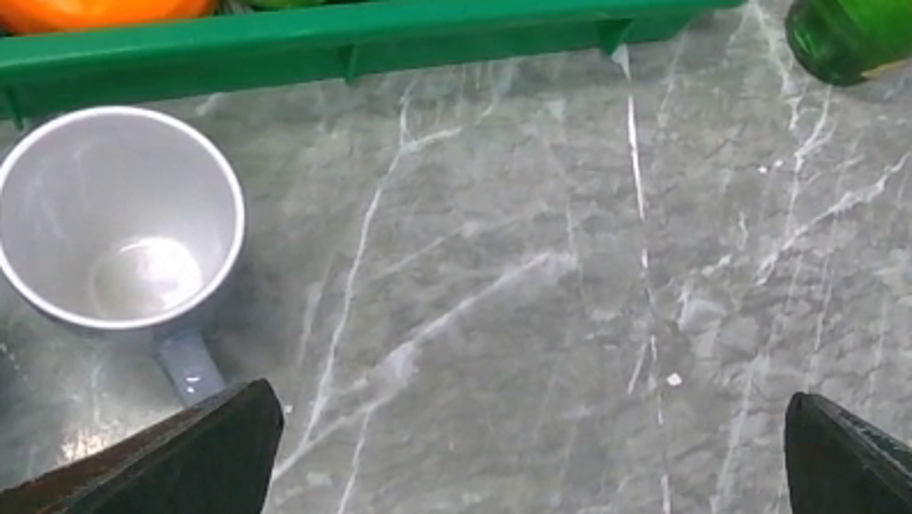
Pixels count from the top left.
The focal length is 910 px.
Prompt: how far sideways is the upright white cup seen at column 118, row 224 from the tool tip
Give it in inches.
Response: Left by 6.3 inches.

